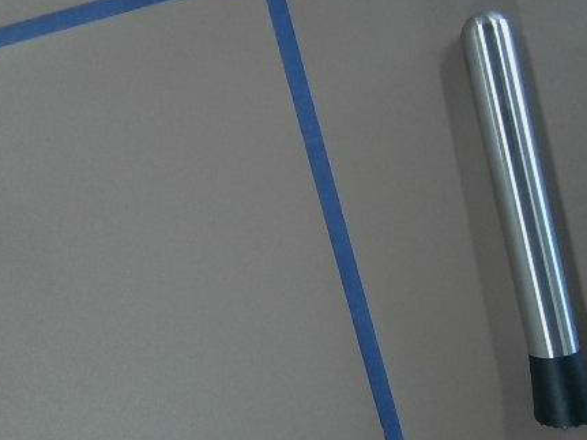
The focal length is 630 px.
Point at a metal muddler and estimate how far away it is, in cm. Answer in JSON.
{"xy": [565, 402], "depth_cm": 31.9}
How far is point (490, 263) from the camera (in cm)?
33.4
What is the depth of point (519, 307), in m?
0.33
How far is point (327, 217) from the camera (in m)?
0.33
